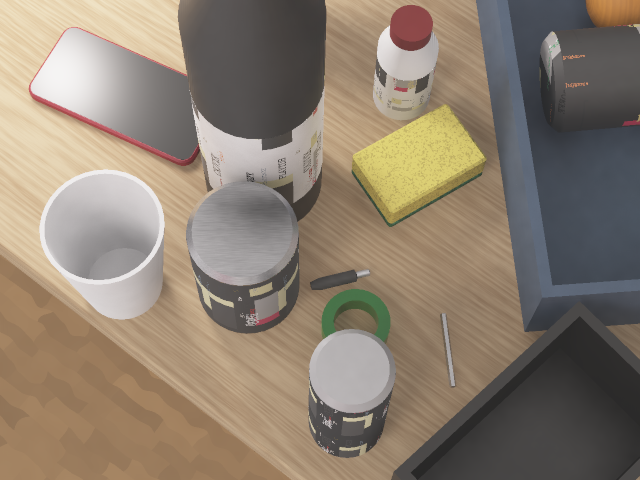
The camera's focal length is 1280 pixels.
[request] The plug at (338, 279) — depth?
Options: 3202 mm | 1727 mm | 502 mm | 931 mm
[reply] 931 mm
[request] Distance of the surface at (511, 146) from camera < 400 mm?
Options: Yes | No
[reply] No
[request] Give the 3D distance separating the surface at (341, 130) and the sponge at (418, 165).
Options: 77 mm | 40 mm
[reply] 77 mm
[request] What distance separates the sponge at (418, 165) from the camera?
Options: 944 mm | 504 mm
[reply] 944 mm
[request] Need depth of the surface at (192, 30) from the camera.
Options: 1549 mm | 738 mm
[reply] 738 mm
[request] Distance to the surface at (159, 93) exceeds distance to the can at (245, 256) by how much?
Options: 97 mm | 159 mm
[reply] 159 mm
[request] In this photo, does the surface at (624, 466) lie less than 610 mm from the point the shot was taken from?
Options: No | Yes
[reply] No
